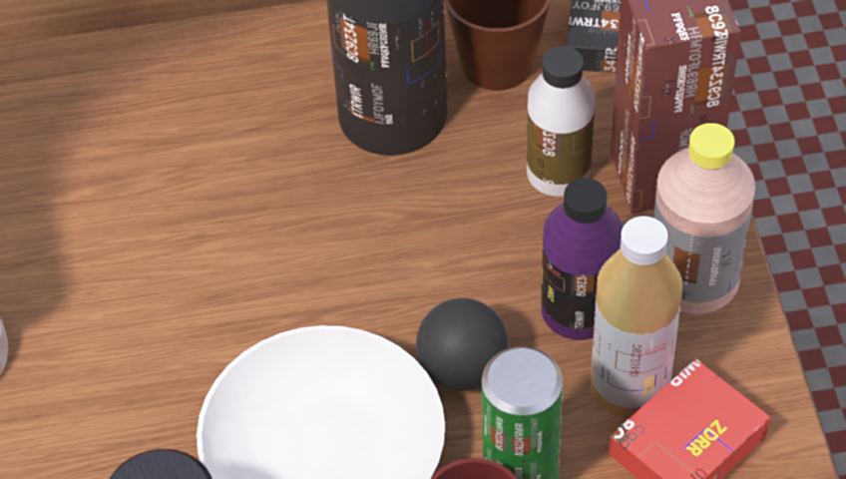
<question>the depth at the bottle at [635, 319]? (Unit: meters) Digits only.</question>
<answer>1.4</answer>
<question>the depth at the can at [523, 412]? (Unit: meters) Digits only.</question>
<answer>1.3</answer>
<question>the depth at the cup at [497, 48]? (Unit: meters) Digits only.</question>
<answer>1.6</answer>
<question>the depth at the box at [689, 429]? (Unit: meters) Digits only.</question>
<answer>1.4</answer>
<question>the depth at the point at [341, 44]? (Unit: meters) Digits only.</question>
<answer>1.5</answer>
